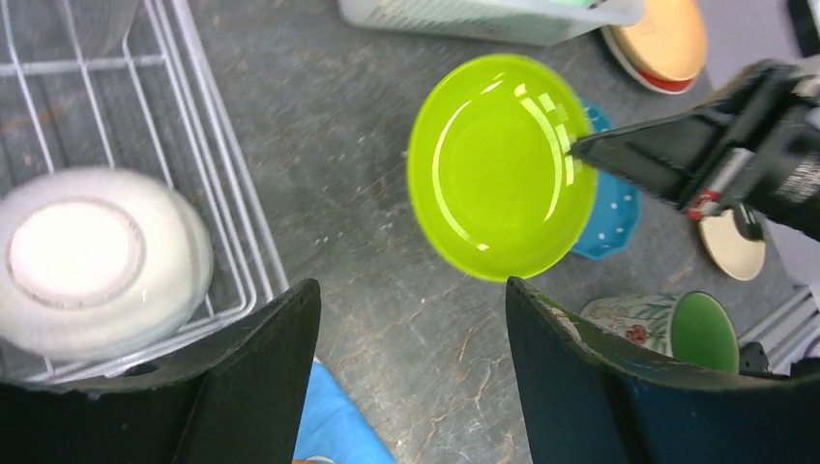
If the photo were flipped horizontally, which side would the blue dotted scalloped plate at 613,221 be on, left or right? Format: JSON Answer: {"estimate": "left"}
When the blue dotted scalloped plate at 613,221 is dragged toward the photo's centre, which side of it trails, left or right? Format: JSON Answer: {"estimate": "right"}
